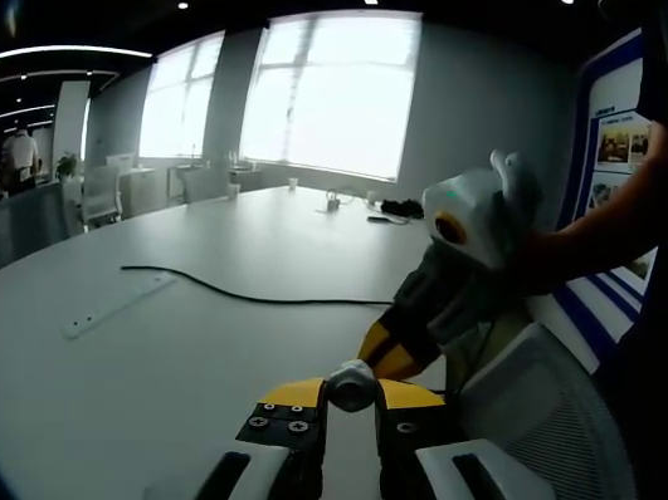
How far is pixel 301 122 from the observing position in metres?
2.65

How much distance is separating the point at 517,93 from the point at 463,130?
688 mm

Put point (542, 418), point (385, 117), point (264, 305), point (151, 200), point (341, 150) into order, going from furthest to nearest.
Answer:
point (151, 200)
point (341, 150)
point (385, 117)
point (264, 305)
point (542, 418)

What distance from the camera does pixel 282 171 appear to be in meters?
2.82

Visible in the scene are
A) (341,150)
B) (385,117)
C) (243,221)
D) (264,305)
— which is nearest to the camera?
(264,305)

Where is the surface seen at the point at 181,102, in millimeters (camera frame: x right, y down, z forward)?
(-2378, -2297, 3166)

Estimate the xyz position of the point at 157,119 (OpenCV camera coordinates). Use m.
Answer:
(-3.036, -2.247, 3.426)

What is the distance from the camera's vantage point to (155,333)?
35.7cm

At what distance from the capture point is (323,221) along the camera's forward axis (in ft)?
3.89

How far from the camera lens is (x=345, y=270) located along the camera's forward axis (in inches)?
27.88

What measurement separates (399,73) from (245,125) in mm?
1871

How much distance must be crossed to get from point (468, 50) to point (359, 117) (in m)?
1.32

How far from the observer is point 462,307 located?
17.9 centimetres

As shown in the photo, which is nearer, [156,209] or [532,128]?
[532,128]

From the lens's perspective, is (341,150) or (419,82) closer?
(419,82)

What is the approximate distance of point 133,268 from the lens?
21.09 inches

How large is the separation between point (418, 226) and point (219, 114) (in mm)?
3031

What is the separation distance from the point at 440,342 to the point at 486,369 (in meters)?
0.20

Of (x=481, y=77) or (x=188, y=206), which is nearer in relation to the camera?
(x=188, y=206)

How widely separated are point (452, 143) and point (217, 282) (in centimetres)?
224.3

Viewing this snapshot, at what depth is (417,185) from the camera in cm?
231.3

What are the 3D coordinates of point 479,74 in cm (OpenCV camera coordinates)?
(128.4, -162.4, 176.3)

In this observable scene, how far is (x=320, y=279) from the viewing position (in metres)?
0.64
